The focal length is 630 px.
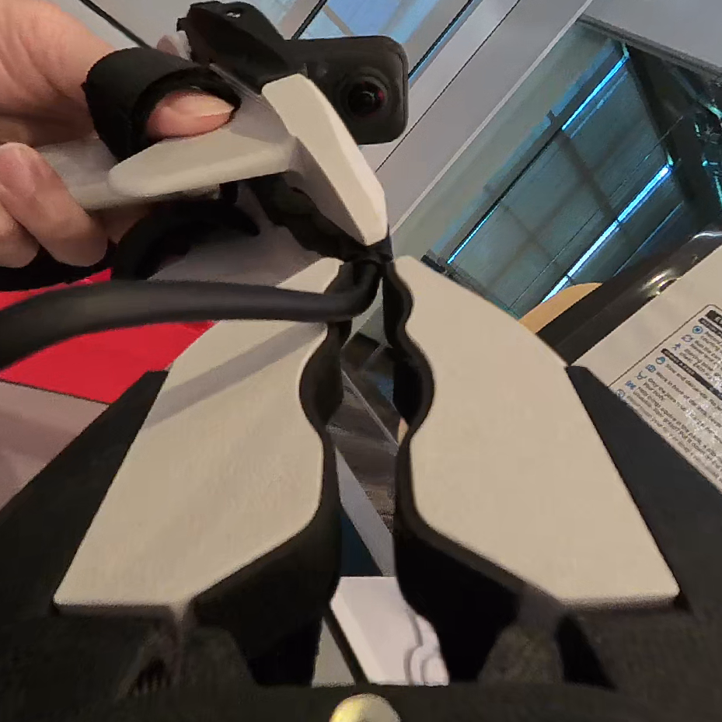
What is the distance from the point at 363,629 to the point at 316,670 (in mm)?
74

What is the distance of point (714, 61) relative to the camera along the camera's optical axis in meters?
2.77

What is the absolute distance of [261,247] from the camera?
0.19 meters

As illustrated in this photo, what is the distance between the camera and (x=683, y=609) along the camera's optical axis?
65 millimetres

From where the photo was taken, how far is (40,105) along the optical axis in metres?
0.19

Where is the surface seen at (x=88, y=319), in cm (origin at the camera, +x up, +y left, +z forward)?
(0.5, 3.2, 7.3)

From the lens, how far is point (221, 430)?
0.09m

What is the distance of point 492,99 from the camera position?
3.31 meters

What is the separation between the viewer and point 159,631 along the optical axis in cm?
6.6

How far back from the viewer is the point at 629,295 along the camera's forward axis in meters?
0.51

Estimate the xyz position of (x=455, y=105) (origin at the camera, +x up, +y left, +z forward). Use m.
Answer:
(1.491, -0.545, 3.453)

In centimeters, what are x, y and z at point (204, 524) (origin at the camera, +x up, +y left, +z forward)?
(-1.8, 1.8, 7.5)

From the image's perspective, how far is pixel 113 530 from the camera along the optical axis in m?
0.07
